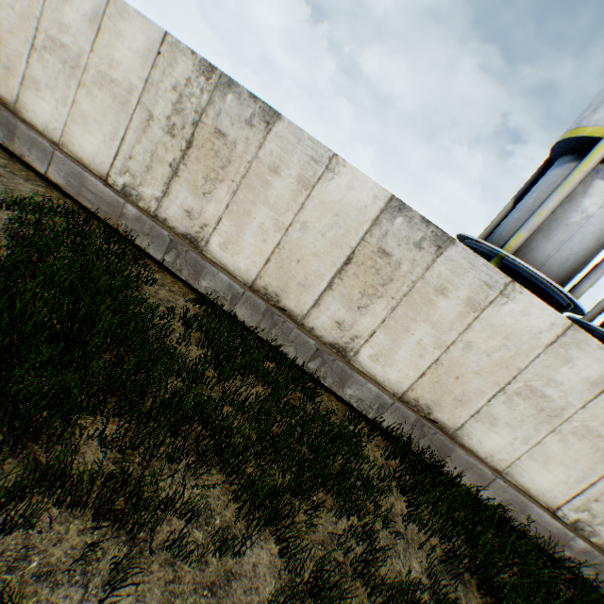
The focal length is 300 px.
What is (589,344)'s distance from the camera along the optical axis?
508cm

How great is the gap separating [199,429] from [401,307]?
3.89 metres

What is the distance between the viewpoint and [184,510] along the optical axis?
2795 mm

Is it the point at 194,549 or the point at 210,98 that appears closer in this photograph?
the point at 194,549

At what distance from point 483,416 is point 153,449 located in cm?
565

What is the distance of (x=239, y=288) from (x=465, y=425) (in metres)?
5.15

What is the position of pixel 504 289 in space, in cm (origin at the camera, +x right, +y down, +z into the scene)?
(345, -22, 515)

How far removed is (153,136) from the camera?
227 inches

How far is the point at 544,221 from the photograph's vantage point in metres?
10.4

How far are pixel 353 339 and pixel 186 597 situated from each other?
429 centimetres

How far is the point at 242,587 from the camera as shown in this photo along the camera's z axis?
2.67 m

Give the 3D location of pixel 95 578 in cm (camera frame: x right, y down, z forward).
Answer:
(-150, 201, 220)

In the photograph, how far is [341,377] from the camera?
6062 millimetres

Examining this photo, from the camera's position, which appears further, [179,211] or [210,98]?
[179,211]

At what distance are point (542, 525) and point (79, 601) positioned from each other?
7.68 metres

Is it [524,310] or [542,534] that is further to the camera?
[542,534]

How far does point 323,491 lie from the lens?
3893 millimetres

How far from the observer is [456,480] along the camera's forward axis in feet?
19.1

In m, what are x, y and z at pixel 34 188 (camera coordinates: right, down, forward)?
(-5.36, -2.28, 6.05)

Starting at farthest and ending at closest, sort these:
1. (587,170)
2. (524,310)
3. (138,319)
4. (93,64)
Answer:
(587,170) > (93,64) > (524,310) > (138,319)

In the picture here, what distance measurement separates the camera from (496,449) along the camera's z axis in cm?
580

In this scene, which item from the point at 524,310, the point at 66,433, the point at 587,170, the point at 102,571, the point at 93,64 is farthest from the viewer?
the point at 587,170

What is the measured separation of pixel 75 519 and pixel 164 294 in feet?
12.7
